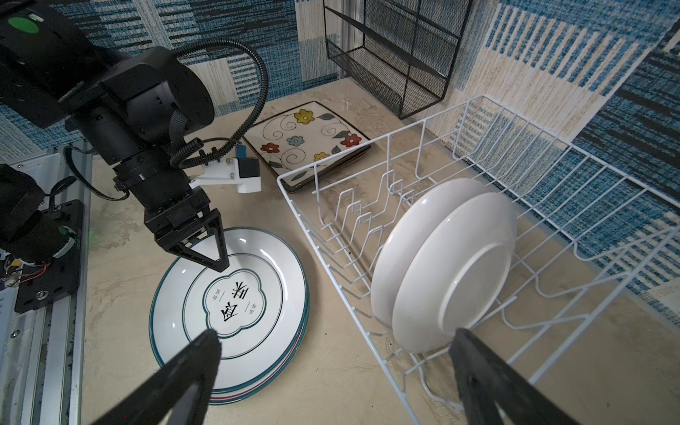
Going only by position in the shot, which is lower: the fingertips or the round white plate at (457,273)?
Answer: The fingertips.
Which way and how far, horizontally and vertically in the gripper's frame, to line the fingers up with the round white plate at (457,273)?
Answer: 11.6 centimetres to the right, 6.4 centimetres down.
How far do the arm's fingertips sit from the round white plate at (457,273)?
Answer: Approximately 17.5 centimetres.
